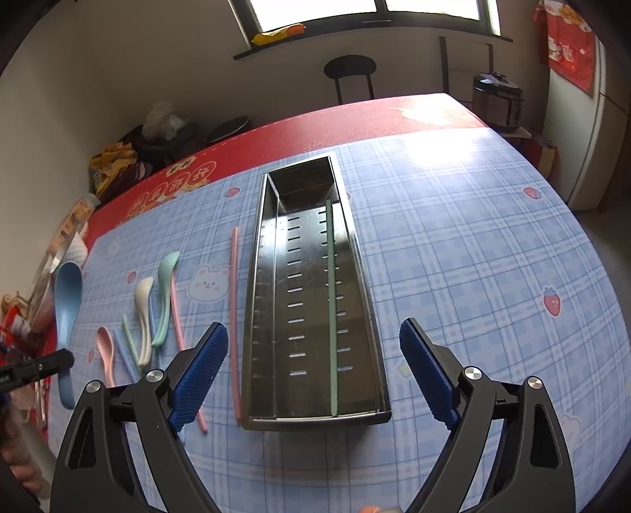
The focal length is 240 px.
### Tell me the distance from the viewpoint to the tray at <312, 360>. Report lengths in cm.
It's 18.7 cm away.

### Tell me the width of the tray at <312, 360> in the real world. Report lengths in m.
The tray at <312, 360>: about 0.094 m.

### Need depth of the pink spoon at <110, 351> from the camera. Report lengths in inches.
I'd say 9.2 in.

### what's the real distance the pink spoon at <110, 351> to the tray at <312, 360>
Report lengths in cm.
Just about 28.5 cm.

